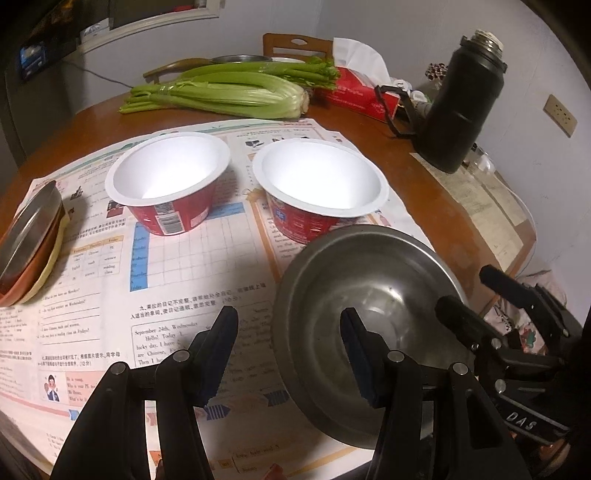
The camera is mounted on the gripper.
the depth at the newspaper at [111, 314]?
approximately 127 mm
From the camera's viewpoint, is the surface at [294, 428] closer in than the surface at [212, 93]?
yes
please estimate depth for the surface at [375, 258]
approximately 160 mm
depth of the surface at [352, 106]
approximately 398 mm
